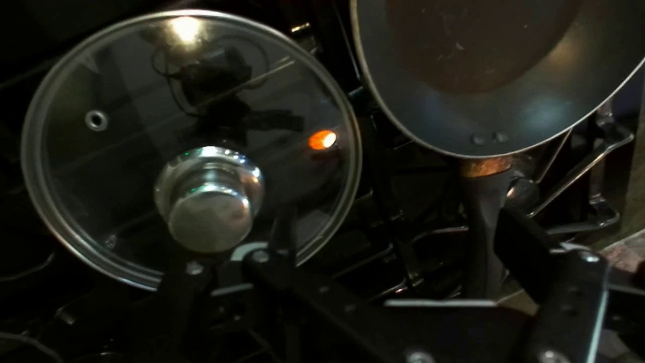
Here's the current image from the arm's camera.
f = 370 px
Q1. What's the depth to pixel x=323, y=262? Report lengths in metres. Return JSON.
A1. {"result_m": 0.331}

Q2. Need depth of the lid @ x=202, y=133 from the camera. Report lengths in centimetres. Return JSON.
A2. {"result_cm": 22.8}

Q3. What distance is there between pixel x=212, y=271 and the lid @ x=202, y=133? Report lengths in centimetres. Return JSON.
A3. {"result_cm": 14.0}

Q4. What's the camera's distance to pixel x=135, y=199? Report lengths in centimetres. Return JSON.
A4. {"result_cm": 24.0}

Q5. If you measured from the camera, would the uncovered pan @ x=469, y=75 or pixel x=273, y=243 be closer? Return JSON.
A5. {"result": "pixel x=273, y=243"}

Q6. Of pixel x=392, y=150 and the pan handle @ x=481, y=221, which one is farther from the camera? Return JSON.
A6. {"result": "pixel x=392, y=150"}

